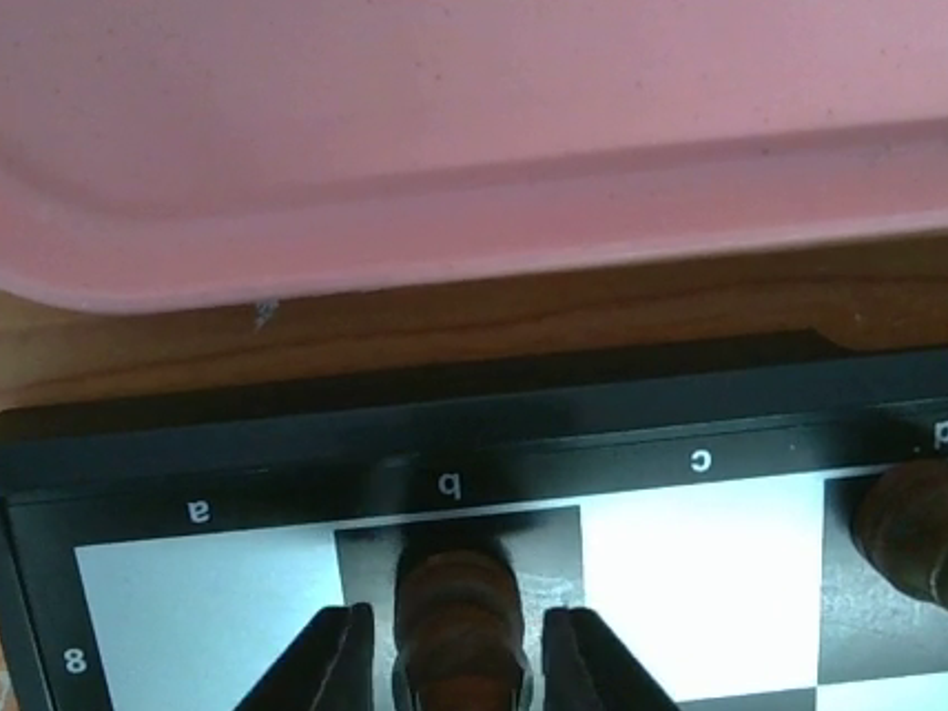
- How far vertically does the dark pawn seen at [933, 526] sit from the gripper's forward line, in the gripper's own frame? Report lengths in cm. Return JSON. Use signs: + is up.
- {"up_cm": 1.0}
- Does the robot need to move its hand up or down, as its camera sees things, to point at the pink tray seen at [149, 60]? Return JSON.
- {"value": "up"}
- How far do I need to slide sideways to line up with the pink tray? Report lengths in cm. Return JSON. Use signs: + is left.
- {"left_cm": 3.9}
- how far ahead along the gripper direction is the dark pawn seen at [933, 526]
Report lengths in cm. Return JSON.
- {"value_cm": 1.1}
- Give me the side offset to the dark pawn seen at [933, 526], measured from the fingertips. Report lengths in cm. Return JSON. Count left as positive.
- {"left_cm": -5.6}
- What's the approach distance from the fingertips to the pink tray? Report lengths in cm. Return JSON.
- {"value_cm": 3.9}
